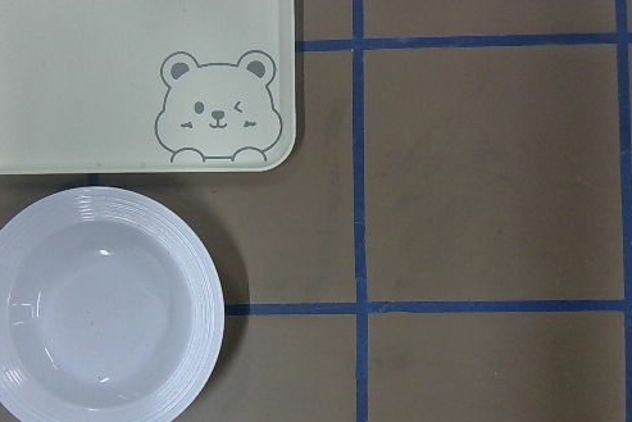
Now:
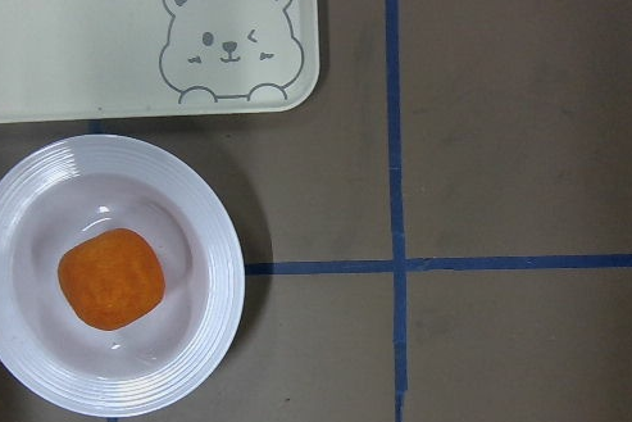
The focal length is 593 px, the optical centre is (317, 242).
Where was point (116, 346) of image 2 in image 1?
[103, 380]
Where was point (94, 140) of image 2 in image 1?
[92, 191]
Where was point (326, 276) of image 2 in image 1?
[297, 317]
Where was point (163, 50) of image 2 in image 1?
[159, 116]
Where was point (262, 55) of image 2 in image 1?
[246, 123]
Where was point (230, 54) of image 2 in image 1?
[218, 121]
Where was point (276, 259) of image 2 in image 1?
[252, 301]
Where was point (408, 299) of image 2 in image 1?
[369, 338]
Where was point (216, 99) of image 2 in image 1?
[204, 159]
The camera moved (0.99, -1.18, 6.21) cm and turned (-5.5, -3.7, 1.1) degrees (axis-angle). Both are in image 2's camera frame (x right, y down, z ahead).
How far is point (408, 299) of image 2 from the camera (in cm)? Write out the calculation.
Same point in image 1: (369, 338)
Lens distortion: small
Corrected for the turn = (369, 338) rotated by (5.5, 3.7, -1.1) degrees = (408, 279)
Shift in y = 279 - 299 = -20 px
Pixels from centre = 279 - 242 = 37 px
Depth = (focal length * move down - pixels from centre * move ahead) / shift = (593 * (-1.18) - 37 * 6.21) / (-20) = (-699.74 - 229.77) / (-20) = -929.51 / (-20) = 46.5 cm
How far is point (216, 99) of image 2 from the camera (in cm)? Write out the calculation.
Same point in image 1: (204, 159)
Lens distortion: small
Corrected for the turn = (204, 159) rotated by (5.5, 3.7, -1.1) degrees = (239, 103)
Shift in x = 239 - 216 = 23 px
Pixels from centre = 239 - 317 = -78 px
Depth = (focal length * move right - pixels from centre * move ahead) / shift = (593 * 0.99 - (-78) * 6.21) / 23 = (587.07 - (-484.38)) / 23 = 1071.45 / 23 = 46.6 cm
